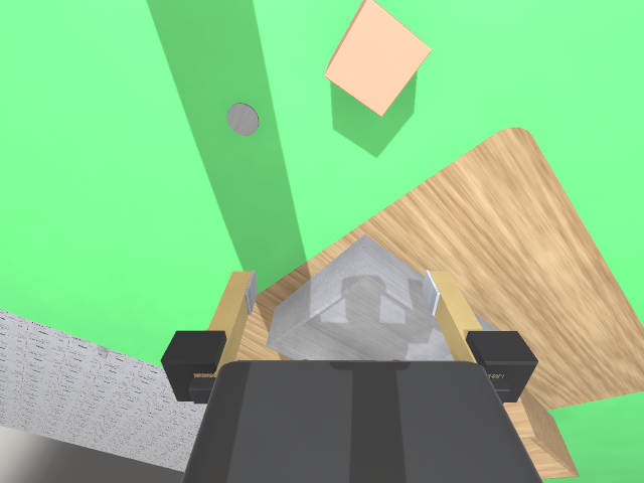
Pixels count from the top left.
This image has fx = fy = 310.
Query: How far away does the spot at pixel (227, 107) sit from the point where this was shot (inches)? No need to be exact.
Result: Its depth is about 8 inches.
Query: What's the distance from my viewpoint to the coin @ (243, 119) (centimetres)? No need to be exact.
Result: It's roughly 21 centimetres from the lens.
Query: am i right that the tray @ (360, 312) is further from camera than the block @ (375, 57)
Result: Yes.
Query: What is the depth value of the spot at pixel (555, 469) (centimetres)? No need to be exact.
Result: Around 42 centimetres.
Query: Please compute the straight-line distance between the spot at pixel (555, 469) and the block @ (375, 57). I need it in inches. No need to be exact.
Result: It's about 22 inches.
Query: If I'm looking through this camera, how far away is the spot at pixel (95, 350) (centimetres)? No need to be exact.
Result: It's about 184 centimetres away.
